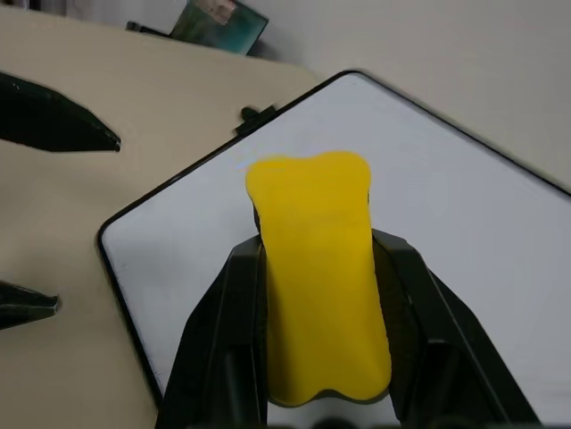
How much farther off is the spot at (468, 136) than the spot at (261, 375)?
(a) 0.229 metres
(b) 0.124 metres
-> (b) 0.124 metres
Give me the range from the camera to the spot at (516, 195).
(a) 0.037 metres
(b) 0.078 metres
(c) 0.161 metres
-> (c) 0.161 metres
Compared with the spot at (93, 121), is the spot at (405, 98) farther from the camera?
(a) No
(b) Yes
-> (b) Yes
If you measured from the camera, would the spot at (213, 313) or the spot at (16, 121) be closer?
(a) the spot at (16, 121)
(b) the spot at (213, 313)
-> (b) the spot at (213, 313)
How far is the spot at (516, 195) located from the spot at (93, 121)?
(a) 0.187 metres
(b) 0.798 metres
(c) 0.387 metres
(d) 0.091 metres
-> (a) 0.187 metres
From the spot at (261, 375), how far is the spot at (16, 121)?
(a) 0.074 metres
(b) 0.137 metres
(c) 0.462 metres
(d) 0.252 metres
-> (b) 0.137 metres
